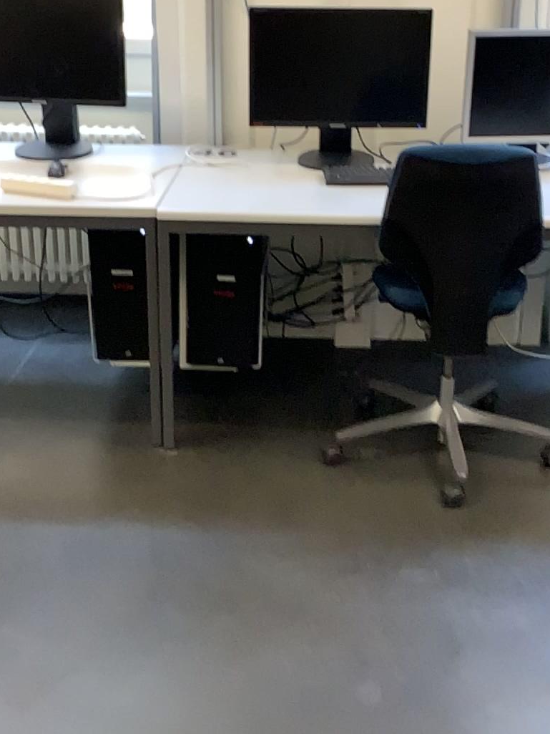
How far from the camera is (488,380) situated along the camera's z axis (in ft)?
12.2

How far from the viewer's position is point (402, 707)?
233cm

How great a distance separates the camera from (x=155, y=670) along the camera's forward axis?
96.0 inches

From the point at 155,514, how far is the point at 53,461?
1.44ft

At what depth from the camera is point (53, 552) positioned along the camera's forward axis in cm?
285

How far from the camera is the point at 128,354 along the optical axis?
11.9 ft

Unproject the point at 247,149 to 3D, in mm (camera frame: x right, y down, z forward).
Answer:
(-95, -724, 3774)

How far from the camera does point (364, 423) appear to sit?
3.40 meters

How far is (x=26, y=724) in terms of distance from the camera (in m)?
2.29

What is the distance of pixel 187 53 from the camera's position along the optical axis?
12.4 ft

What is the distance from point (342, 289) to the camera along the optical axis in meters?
4.04

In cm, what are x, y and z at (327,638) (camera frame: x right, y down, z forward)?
(11, 59, 254)

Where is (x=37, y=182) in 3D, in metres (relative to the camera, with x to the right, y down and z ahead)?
(-0.69, -0.54, 3.33)
